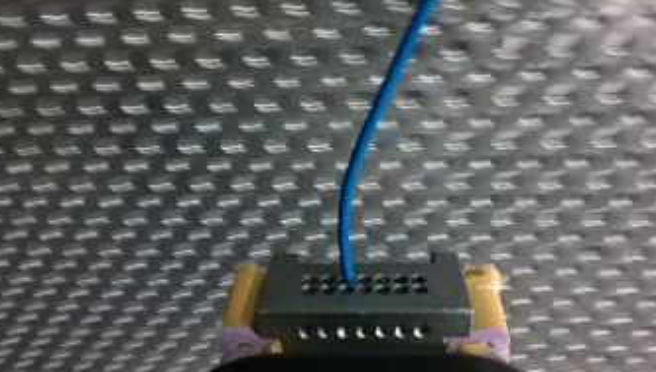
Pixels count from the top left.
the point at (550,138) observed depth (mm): 246
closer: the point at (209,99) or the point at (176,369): point at (209,99)
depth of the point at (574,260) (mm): 276
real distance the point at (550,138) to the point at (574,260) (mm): 68
